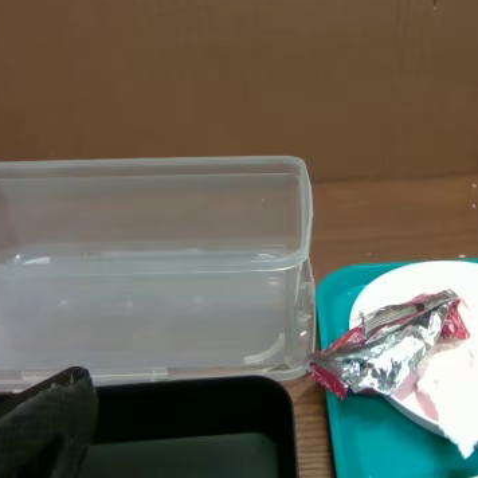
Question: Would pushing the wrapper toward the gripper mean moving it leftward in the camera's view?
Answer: yes

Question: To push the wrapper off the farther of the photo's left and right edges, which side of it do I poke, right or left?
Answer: right

